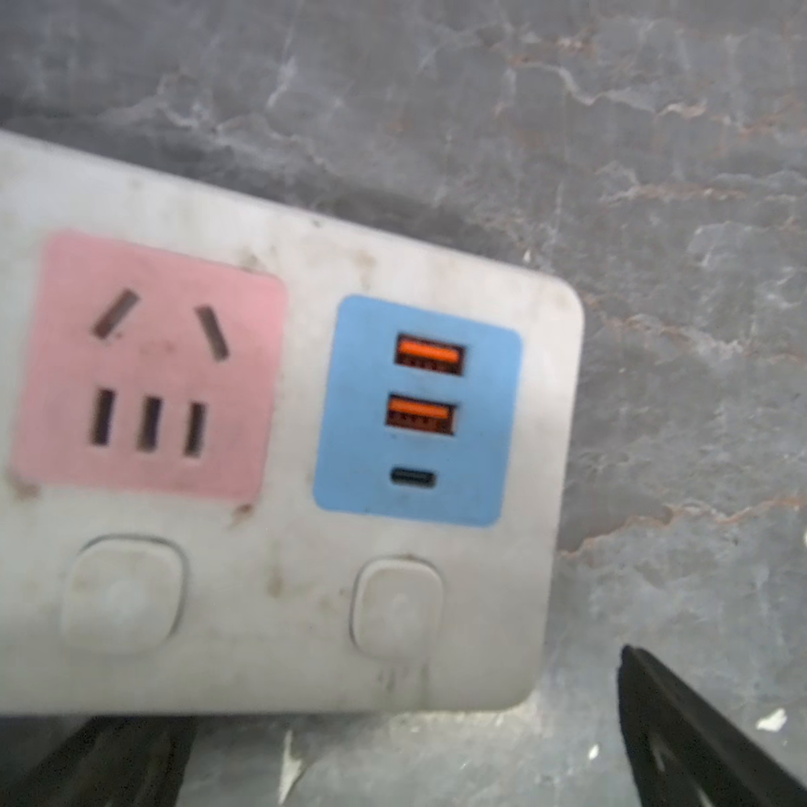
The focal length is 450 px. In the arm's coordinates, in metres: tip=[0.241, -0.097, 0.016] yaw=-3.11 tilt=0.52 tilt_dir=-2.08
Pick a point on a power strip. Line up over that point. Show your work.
Power strip: at (169, 430)
Spot straight below the gripper: (394, 630)
Error right in the picture ≈ -0.042 m
Error up in the picture ≈ 0.048 m
Picture right, in the arm's axes = (cos(yaw), sin(yaw)) = (cos(-3.11), sin(-3.11)) = (-1.000, -0.032)
Picture up, in the arm's axes = (-sin(yaw), cos(yaw)) = (0.032, -1.000)
Move = error right * picture right + error up * picture up = -0.042 * (-1.000, -0.032) + 0.048 * (0.032, -1.000) = (0.044, -0.047) m
Target = tip + move = (0.241, -0.097) + (0.044, -0.047) = (0.285, -0.144) m
Distance to move = sqrt(0.044^2 + (-0.047)^2) = 0.064 m
Lined up to begin with (within 0.02 m)? 0.064 >= 0.02, so no
